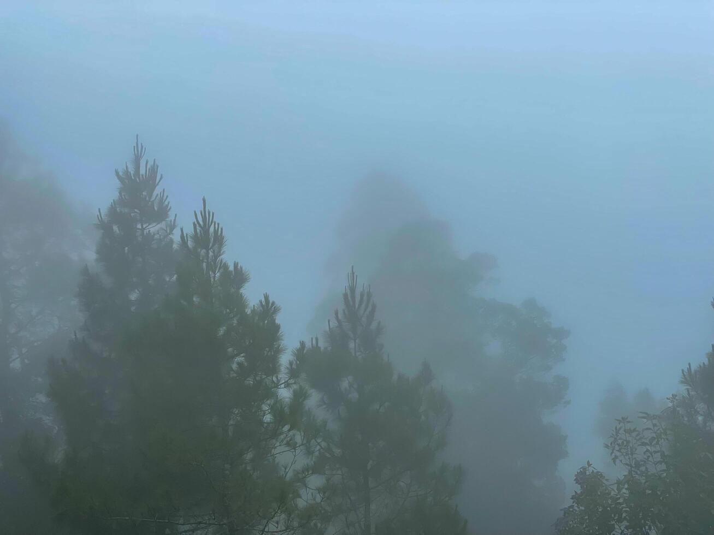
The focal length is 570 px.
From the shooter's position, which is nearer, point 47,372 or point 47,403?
point 47,372

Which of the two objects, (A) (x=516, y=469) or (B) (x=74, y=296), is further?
(A) (x=516, y=469)

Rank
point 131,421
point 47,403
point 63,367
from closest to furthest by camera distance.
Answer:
1. point 131,421
2. point 63,367
3. point 47,403

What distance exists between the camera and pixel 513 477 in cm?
2923

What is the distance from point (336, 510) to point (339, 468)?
91 cm

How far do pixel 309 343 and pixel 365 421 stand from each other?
2615 mm

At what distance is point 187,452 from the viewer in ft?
28.3

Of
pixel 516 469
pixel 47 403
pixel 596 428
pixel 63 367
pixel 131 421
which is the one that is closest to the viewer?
pixel 131 421

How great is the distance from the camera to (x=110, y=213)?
1499 centimetres

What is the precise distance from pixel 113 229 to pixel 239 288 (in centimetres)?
609

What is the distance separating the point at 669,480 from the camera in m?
12.4

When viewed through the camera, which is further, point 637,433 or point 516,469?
point 516,469

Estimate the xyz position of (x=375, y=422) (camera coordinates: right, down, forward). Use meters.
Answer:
(0.40, 3.43, 12.64)

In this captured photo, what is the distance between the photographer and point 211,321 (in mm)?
9602

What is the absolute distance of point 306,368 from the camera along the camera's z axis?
12766 mm

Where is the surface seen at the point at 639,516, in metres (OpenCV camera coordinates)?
(6.18, 5.46, 12.51)

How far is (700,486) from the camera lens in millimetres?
11789

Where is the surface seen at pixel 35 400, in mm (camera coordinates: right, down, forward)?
(-11704, 4858, 20781)

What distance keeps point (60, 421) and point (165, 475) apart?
5.67m

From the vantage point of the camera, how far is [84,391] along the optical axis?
1251 cm

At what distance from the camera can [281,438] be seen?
9992mm

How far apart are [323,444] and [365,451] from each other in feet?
3.12

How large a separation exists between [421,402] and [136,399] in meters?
6.54
